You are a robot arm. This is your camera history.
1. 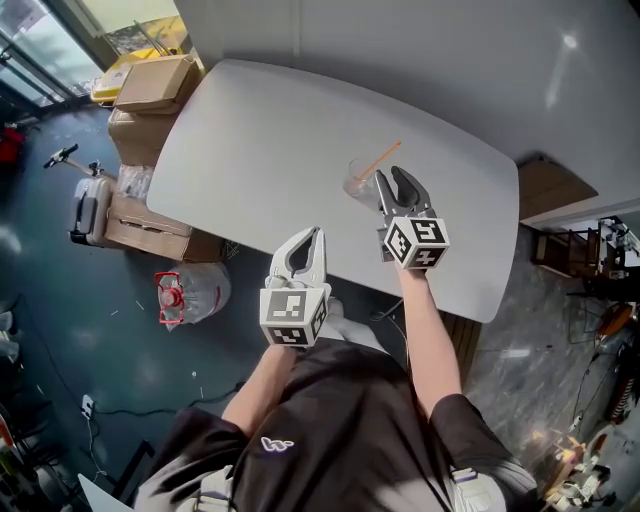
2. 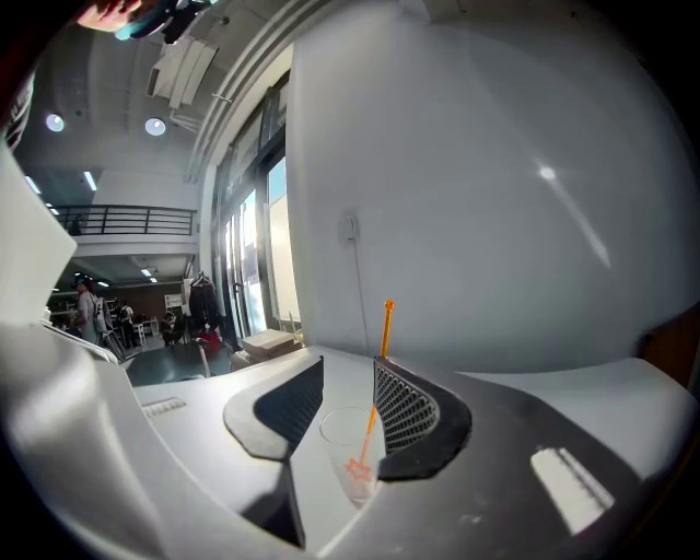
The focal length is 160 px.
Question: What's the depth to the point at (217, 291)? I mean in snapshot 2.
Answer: 2.95 meters.

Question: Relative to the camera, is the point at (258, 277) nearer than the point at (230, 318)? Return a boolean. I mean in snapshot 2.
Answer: True

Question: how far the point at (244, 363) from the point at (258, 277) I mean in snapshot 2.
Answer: 1.10 meters.

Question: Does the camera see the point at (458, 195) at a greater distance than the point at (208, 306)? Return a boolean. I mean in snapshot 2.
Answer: False

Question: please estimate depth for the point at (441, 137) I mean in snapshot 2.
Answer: 0.41 meters.

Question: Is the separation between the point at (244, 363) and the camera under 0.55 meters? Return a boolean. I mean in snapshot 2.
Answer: False

